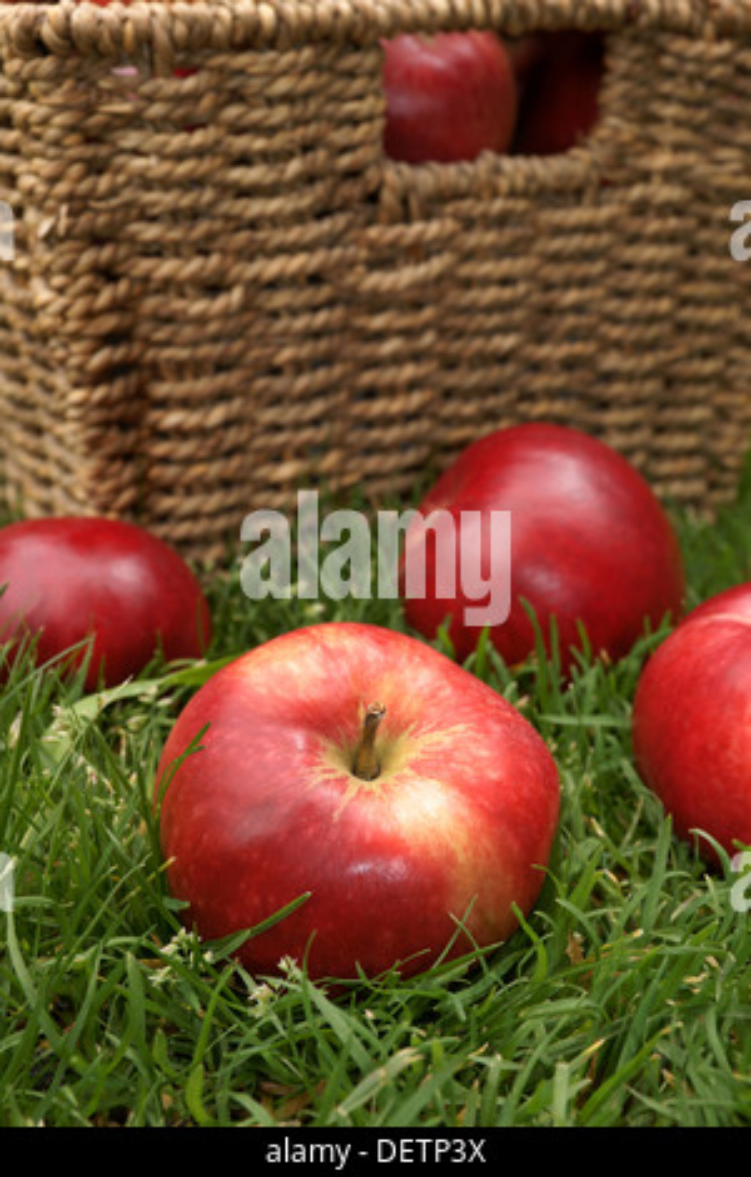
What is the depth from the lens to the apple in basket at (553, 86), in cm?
85.9
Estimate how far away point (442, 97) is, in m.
0.825
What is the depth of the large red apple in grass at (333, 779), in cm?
67.2
